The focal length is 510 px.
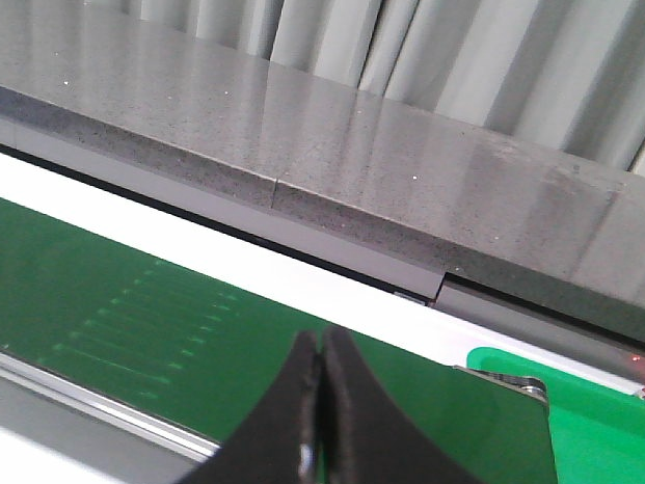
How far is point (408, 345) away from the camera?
548 millimetres

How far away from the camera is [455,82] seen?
1.122 m

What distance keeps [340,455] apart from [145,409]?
0.904ft

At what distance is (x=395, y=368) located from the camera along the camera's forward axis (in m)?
0.404

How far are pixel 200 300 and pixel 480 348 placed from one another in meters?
0.282

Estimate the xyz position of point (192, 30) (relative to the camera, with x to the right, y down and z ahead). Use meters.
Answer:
(-0.307, -0.501, 1.206)

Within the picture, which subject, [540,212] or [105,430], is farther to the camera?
[540,212]

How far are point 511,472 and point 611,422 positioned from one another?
224mm

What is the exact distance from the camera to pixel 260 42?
1.165 m

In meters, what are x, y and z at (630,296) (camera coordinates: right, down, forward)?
(0.332, 0.058, 0.559)

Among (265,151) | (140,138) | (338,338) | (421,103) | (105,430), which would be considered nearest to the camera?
(338,338)

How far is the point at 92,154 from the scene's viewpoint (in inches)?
25.54

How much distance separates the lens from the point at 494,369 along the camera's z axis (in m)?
0.512

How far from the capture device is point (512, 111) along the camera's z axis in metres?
1.115

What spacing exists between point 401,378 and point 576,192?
0.612 metres

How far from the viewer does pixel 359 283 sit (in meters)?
0.638

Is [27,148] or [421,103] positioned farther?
[421,103]

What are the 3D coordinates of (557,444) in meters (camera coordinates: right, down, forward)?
(0.212, 0.182, 0.472)

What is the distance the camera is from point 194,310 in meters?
0.408

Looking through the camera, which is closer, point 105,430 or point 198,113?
point 105,430

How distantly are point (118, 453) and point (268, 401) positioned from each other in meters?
0.307

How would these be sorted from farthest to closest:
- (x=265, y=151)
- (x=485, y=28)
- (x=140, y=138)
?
1. (x=485, y=28)
2. (x=265, y=151)
3. (x=140, y=138)
